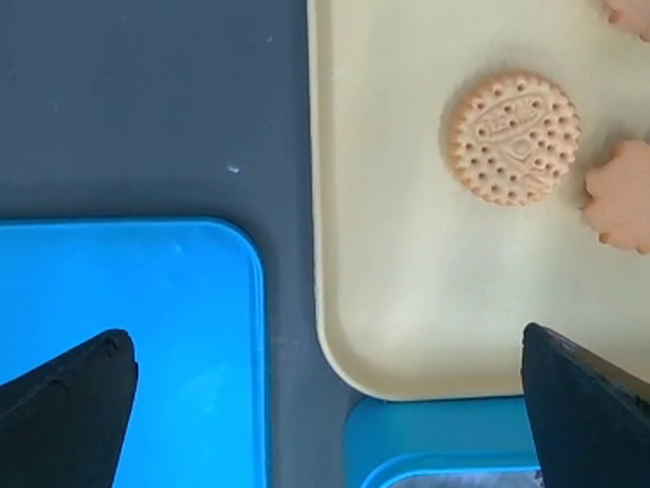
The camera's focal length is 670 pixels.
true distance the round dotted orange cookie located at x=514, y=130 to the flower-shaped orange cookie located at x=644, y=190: 5.5 cm
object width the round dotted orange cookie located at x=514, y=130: 4.9 cm
